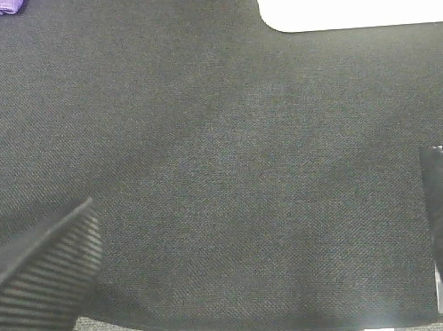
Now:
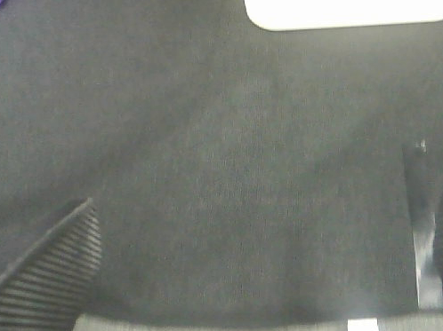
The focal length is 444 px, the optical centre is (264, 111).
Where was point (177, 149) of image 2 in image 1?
[193, 153]
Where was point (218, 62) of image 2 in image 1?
[232, 66]
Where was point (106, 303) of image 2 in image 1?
[124, 307]
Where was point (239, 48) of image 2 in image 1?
[253, 51]
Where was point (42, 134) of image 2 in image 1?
[60, 139]
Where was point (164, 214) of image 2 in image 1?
[180, 218]
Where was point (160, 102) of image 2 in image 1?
[176, 106]
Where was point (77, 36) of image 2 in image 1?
[94, 42]
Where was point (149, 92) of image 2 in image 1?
[164, 97]
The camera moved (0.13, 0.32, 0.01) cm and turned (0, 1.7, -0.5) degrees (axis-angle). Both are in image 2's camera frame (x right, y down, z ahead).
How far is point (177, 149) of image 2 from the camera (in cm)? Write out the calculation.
Match in image 1: (193, 153)
Lens distortion: small
With the camera's turn undone = (193, 153) rotated by (0, -1.7, 0.5) degrees = (179, 153)
Disparity in y = 153 - 149 = 4 px, too small to triangulate
Estimated depth ≈ 38.1 cm
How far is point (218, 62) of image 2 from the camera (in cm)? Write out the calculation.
Match in image 1: (232, 66)
Lens distortion: small
With the camera's turn undone = (232, 66) rotated by (0, -1.7, 0.5) degrees = (219, 66)
Disparity in y = 66 - 62 = 4 px, too small to triangulate
Estimated depth ≈ 43.4 cm
